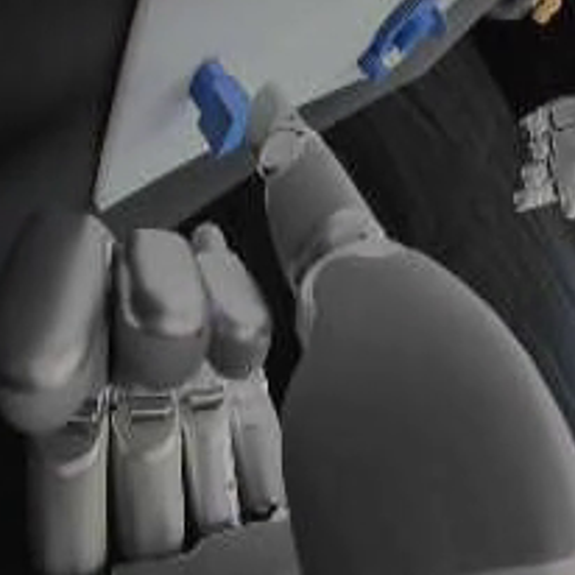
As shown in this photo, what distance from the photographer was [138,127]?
0.453ft

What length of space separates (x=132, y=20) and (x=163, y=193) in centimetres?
13.0

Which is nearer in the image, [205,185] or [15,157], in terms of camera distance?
[15,157]

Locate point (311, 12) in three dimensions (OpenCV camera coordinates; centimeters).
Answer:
(1.0, -10.2, 15.7)

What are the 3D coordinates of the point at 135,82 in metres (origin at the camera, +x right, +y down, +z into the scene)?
(-0.052, -0.056, 0.115)

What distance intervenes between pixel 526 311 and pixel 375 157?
0.797 m

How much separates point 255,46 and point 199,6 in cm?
5.0

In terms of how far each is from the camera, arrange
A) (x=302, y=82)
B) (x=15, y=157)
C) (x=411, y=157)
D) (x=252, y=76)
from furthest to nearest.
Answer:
(x=411, y=157)
(x=302, y=82)
(x=252, y=76)
(x=15, y=157)

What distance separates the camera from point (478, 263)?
1135 millimetres

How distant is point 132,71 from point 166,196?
12.5 centimetres

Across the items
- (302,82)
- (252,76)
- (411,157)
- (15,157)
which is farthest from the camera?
(411,157)

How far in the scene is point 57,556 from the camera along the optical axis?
0.232 feet

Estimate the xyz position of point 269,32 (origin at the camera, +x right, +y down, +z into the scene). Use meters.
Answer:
(-0.008, -0.088, 0.148)

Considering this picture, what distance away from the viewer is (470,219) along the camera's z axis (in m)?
1.222

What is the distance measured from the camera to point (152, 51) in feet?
0.357

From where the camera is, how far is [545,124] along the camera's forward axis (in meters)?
0.349

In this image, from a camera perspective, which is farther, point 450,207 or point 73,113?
point 450,207

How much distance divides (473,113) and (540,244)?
65.0 cm

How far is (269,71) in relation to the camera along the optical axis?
185 mm

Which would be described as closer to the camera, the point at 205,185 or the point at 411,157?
the point at 205,185

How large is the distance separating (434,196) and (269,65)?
1054 millimetres

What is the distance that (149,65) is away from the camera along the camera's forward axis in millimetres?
114

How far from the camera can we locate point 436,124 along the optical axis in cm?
136.4
